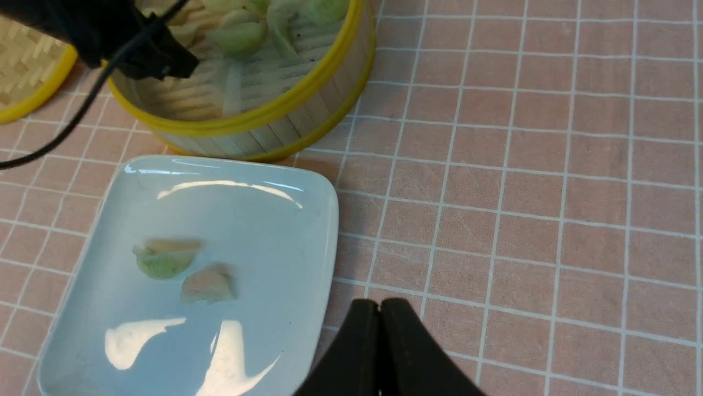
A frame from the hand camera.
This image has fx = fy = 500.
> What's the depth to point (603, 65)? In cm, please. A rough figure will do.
Around 44 cm.
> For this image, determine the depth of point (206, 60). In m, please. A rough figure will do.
It's roughly 0.50 m from the lens.
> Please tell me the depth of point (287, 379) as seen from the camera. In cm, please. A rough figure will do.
Around 39 cm.
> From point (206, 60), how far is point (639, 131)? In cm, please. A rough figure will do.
About 40 cm, straight-line.
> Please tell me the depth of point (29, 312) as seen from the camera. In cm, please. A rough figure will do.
It's 47 cm away.
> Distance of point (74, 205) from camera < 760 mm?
yes
